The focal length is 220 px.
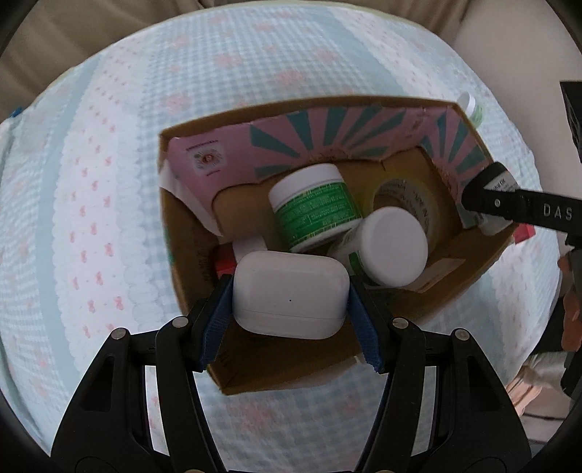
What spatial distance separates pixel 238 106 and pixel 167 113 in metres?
0.100

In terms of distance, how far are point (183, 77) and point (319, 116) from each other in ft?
0.844

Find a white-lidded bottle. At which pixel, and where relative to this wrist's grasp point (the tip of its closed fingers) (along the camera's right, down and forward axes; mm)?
[395, 247], offset (64, -21, -6)

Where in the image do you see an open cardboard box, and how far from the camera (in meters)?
(189, 262), 0.126 meters

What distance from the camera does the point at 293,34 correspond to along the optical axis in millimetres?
319

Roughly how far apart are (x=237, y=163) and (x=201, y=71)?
0.744 ft

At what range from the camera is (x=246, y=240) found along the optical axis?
0.582ft

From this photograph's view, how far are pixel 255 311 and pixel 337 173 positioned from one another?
5.02 inches

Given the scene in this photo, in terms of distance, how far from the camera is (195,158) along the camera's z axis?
0.155m

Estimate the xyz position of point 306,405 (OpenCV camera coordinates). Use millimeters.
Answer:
(17, 179, 168)

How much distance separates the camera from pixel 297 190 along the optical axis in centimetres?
17.5

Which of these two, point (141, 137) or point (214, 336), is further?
point (141, 137)

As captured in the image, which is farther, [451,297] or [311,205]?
[311,205]

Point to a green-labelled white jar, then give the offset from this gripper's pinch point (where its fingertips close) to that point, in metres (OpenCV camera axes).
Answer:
[315,206], offset (0.020, -0.050, 0.040)

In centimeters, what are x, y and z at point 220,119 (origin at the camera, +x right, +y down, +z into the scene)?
(-4.8, -7.3, 13.7)

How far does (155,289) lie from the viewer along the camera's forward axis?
18.5 centimetres

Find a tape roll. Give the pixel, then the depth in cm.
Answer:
(411, 198), 21.9 cm

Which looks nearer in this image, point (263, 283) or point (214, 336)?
point (214, 336)

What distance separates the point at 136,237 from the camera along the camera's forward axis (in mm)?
195

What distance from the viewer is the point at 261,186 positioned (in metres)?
0.221

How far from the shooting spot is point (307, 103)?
5.80 inches
